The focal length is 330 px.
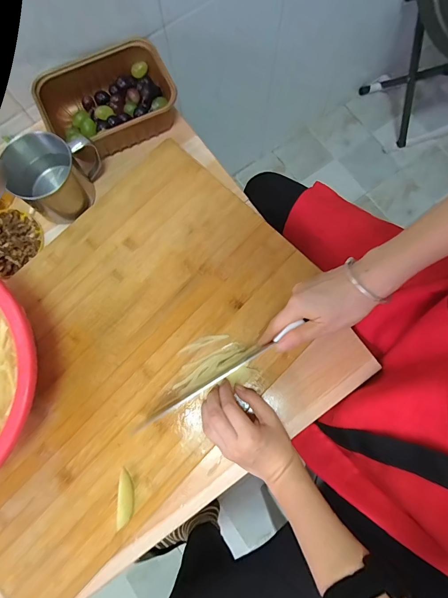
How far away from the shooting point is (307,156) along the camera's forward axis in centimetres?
109.5

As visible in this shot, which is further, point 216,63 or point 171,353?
point 216,63

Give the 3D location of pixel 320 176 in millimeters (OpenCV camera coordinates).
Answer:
(322, -407, 1109)

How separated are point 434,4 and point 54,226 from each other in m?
1.00

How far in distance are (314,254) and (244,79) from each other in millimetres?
675

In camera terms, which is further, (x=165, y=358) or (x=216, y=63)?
(x=216, y=63)

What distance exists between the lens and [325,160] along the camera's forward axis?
1.10 metres

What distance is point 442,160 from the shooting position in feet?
3.53

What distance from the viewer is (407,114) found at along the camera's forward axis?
1.01 m

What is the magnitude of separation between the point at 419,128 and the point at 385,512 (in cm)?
117.8

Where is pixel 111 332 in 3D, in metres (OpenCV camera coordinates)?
(-0.147, 0.043, 0.435)

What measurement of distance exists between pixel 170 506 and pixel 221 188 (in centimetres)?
42.6

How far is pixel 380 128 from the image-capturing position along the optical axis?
3.522 feet

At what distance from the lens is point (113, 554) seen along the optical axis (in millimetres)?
394

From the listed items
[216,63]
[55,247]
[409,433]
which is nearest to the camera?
[409,433]

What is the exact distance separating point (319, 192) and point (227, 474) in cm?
44.1

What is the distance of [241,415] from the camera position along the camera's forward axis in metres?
0.37

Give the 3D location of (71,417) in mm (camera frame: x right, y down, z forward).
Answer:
(-191, 149, 417)

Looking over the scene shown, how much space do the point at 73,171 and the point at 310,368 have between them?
1.351ft

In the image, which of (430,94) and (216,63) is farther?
(430,94)

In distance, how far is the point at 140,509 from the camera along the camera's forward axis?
395mm

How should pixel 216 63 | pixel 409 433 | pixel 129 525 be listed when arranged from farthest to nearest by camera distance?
pixel 216 63, pixel 129 525, pixel 409 433

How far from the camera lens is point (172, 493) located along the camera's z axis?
16.00 inches
